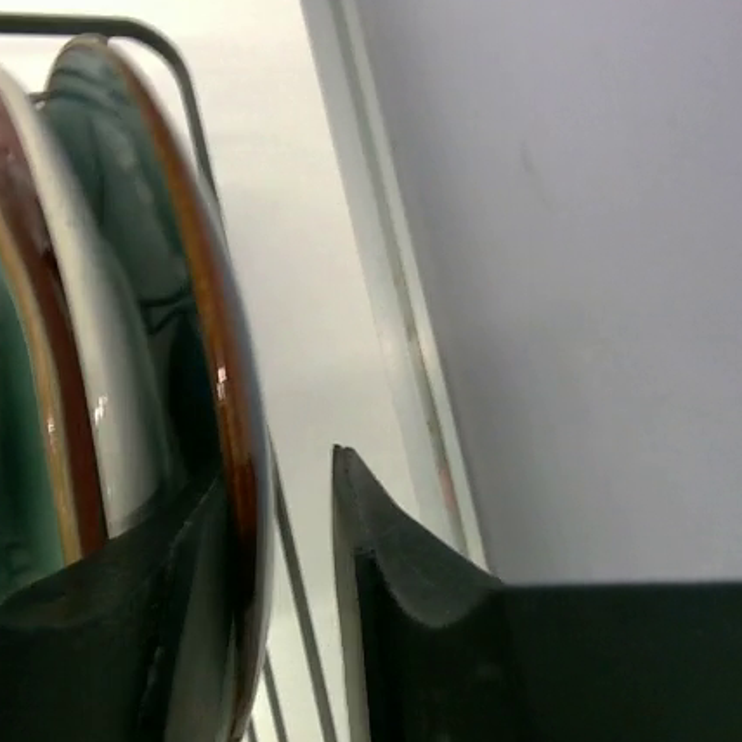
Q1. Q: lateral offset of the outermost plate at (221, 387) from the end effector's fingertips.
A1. 1.1 cm left

